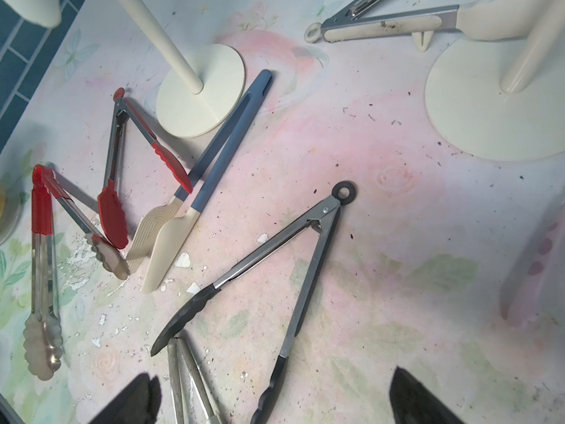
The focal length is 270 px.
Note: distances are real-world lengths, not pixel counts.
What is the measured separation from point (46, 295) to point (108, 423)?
38.3 cm

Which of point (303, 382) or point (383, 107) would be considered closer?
point (303, 382)

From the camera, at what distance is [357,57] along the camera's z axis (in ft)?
1.095

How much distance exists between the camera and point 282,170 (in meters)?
0.314

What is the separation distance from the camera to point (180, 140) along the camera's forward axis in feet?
1.220

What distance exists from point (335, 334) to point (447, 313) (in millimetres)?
94

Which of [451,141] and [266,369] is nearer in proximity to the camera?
[266,369]

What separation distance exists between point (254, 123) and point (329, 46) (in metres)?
0.128

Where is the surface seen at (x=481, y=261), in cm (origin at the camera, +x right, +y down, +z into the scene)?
(16.6, 4.0, 23.6)

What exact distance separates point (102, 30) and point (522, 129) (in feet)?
2.182

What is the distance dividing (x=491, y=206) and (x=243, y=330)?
25.2cm

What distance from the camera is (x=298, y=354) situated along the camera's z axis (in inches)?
9.77

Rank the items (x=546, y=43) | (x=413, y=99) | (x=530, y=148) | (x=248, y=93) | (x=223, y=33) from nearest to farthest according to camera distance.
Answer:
(x=546, y=43), (x=530, y=148), (x=413, y=99), (x=248, y=93), (x=223, y=33)

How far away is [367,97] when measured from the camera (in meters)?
0.313

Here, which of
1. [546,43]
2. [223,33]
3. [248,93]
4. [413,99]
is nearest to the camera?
[546,43]

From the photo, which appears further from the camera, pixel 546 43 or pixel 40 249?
pixel 40 249

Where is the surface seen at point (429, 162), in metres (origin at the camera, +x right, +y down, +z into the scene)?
(0.140, -0.044, 0.273)

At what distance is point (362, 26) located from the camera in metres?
0.317

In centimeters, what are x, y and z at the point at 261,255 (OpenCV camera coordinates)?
(-2.2, 4.3, 28.1)

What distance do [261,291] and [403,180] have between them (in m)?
0.176

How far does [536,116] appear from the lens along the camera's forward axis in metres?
0.257

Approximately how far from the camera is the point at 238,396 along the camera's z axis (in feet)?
0.818

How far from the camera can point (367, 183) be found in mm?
283
